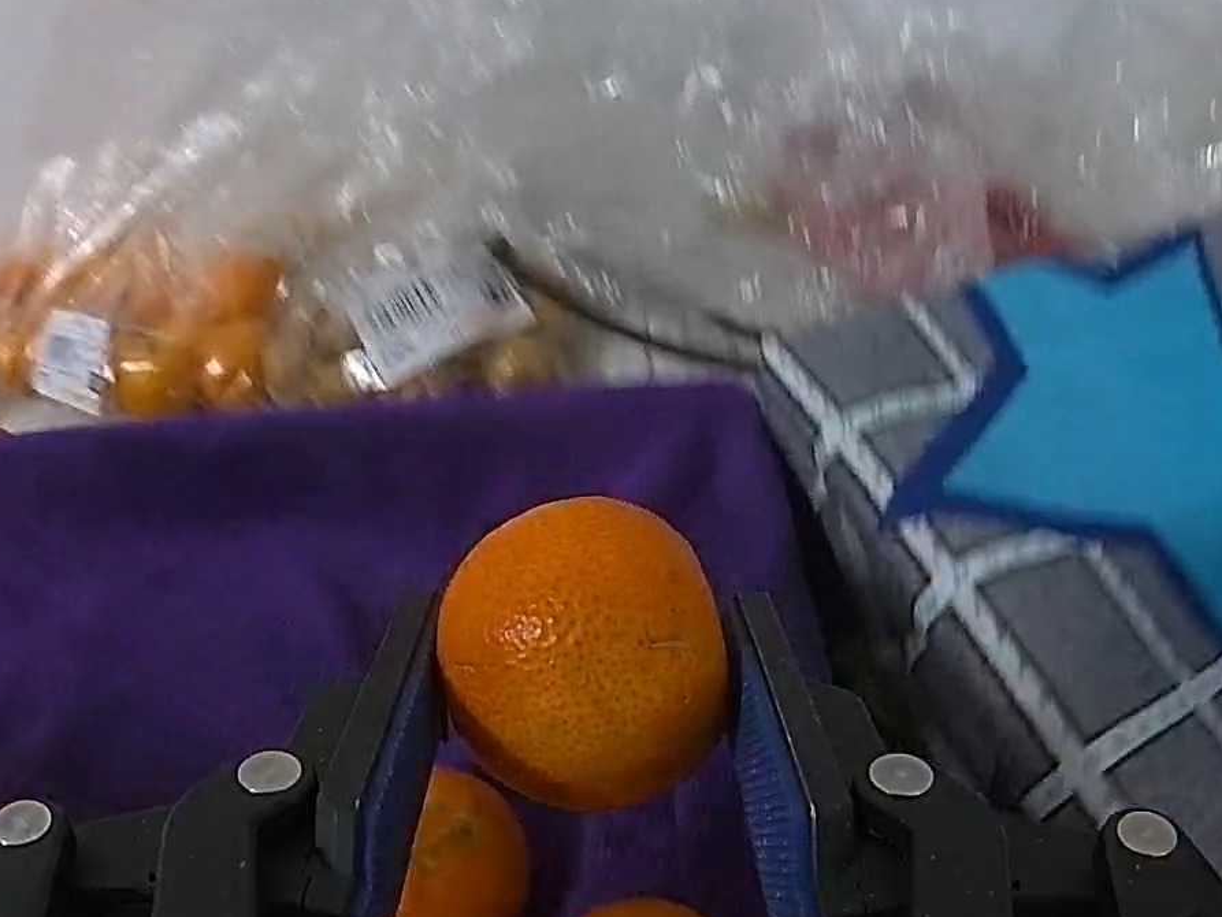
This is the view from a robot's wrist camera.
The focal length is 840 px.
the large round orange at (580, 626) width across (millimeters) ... 34
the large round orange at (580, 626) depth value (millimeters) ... 94
